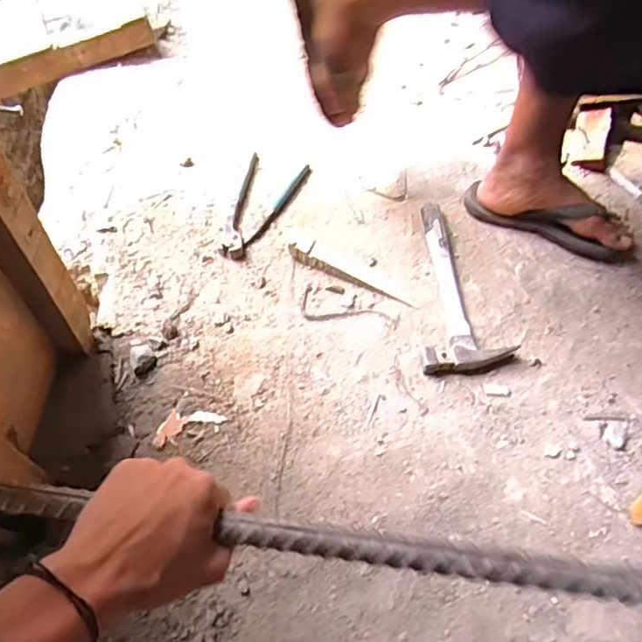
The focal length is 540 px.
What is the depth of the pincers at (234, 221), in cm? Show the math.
Opposite edges: (259, 157), (222, 254)
True size ≈ 16.4 cm
Size in pixels = √((259 - 222)² + (254 - 157)²) = 104 px
Depth = focal length × true size / size in pixels = 540 × 16.4 / 104 = 85.2 cm
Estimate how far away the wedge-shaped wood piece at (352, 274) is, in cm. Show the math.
Opposite edges: (288, 247), (411, 300)
True size ≈ 19.2 cm
Size in pixels = √((411 - 288)² + (300 - 247)²) = 134 px
Depth = focal length × true size / size in pixels = 540 × 19.2 / 134 = 77.4 cm
